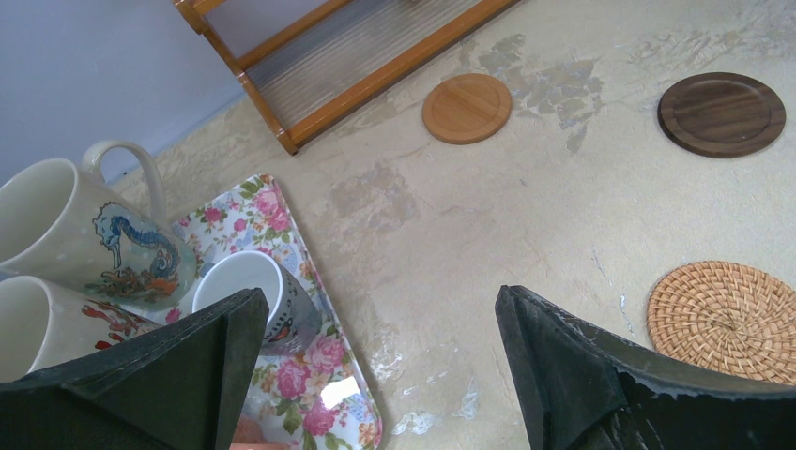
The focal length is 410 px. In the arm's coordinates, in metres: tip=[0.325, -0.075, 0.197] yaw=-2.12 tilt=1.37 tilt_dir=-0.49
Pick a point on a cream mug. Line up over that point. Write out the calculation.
Cream mug: at (78, 239)
Spot straight below the gripper: (457, 381)
Error right in the picture ≈ -0.249 m
Error up in the picture ≈ 0.085 m
Picture right, in the arm's axes = (cos(yaw), sin(yaw)) = (cos(-2.12), sin(-2.12)) = (-0.522, -0.853)
Picture up, in the arm's axes = (-sin(yaw), cos(yaw)) = (0.853, -0.522)
Move = error right * picture right + error up * picture up = -0.249 * (-0.522, -0.853) + 0.085 * (0.853, -0.522) = (0.202, 0.168) m
Goal = tip + move = (0.325, -0.075) + (0.202, 0.168) = (0.527, 0.093) m
Length of the move = sqrt(0.202^2 + 0.168^2) = 0.263 m
Lined up to begin with (within 0.02 m)? 0.263 >= 0.02, so no
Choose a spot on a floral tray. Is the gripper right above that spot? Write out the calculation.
Floral tray: at (311, 407)
Spot straight below the gripper: (457, 381)
Error right in the picture ≈ -0.115 m
Error up in the picture ≈ -0.015 m
Picture right, in the arm's axes = (cos(yaw), sin(yaw)) = (cos(-2.12), sin(-2.12)) = (-0.522, -0.853)
Picture up, in the arm's axes = (-sin(yaw), cos(yaw)) = (0.853, -0.522)
Move = error right * picture right + error up * picture up = -0.115 * (-0.522, -0.853) + (-0.015) * (0.853, -0.522) = (0.047, 0.106) m
Goal = tip + move = (0.325, -0.075) + (0.047, 0.106) = (0.372, 0.031) m
Length of the move = sqrt(0.047^2 + 0.106^2) = 0.116 m
Lined up (within 0.02 m)? 0.116 >= 0.02, so no
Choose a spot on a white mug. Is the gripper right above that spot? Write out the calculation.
White mug: at (59, 325)
Spot straight below the gripper: (457, 381)
Error right in the picture ≈ -0.214 m
Error up in the picture ≈ 0.017 m
Picture right, in the arm's axes = (cos(yaw), sin(yaw)) = (cos(-2.12), sin(-2.12)) = (-0.522, -0.853)
Picture up, in the arm's axes = (-sin(yaw), cos(yaw)) = (0.853, -0.522)
Move = error right * picture right + error up * picture up = -0.214 * (-0.522, -0.853) + 0.017 * (0.853, -0.522) = (0.126, 0.174) m
Goal = tip + move = (0.325, -0.075) + (0.126, 0.174) = (0.451, 0.099) m
Length of the move = sqrt(0.126^2 + 0.174^2) = 0.215 m
Lined up (within 0.02 m)? 0.215 >= 0.02, so no
